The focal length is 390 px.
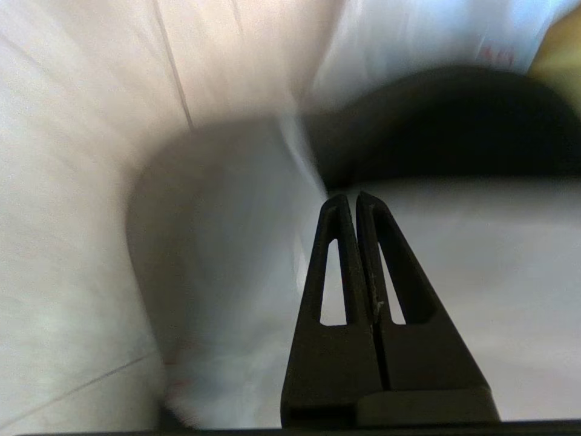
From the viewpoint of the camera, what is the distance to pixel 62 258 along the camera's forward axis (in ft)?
1.067

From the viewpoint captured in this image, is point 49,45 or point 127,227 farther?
point 127,227

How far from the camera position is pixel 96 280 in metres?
0.341

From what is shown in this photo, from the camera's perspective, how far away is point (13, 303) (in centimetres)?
31.5

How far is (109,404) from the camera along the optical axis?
369 mm

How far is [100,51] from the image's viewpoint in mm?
306

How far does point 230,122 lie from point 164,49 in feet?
0.273

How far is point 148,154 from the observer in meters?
0.344

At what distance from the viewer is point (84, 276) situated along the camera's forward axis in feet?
1.102

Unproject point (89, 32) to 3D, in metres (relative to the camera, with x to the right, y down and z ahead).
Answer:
(-0.147, -0.136, 0.300)

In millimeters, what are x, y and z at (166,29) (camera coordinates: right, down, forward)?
(-100, -151, 325)

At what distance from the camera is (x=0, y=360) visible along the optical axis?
12.57 inches

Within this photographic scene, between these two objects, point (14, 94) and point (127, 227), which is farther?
point (127, 227)

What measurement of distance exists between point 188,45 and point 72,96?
0.100 meters

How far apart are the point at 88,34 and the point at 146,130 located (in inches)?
3.05

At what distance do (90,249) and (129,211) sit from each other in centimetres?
4.4

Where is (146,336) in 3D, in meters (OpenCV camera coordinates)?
(-0.133, 0.110, 0.374)

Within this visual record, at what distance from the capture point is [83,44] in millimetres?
300

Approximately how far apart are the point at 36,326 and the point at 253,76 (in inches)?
11.07

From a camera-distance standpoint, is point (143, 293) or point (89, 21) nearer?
point (89, 21)

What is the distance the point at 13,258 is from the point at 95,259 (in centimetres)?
5.4
